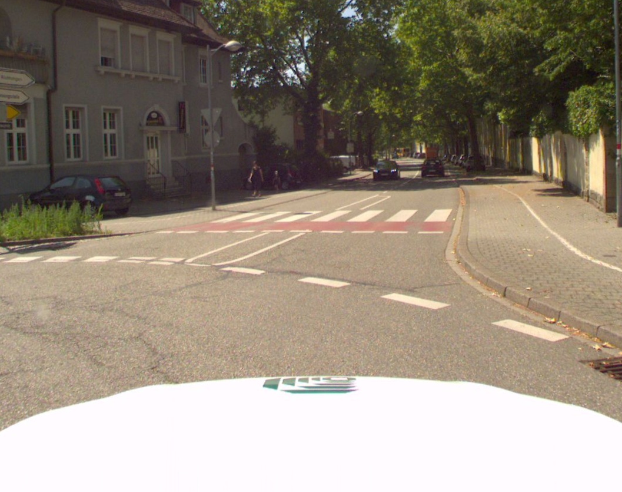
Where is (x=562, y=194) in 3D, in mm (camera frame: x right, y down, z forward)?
(8159, -1690, 18614)

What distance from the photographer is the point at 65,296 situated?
720 centimetres

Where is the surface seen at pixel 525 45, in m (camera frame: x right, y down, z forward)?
(7.00, -6.44, 17.98)

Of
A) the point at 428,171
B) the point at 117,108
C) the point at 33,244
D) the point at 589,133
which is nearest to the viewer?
the point at 33,244

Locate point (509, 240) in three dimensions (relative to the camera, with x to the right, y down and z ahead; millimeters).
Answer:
(3347, -134, 9759)

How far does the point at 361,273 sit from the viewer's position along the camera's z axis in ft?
25.8

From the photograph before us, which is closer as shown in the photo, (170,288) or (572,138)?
(170,288)

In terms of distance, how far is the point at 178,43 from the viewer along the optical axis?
2769cm

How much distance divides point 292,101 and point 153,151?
1862cm

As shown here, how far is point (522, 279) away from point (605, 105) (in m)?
9.30

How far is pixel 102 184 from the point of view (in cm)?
1847

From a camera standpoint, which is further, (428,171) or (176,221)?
(428,171)

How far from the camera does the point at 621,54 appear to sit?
1272 centimetres

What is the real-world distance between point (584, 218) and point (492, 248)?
5.24m

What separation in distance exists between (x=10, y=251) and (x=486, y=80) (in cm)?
1633

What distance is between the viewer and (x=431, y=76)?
40.9 meters

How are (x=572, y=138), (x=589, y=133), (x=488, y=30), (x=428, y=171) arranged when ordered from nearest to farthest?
(x=589, y=133), (x=488, y=30), (x=572, y=138), (x=428, y=171)

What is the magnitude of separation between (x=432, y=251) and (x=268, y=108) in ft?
110

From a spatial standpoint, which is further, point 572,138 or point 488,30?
point 572,138

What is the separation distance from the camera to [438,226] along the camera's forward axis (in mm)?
12788

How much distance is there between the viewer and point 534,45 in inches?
704

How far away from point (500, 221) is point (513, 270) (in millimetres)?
6145

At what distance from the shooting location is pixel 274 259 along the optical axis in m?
9.30
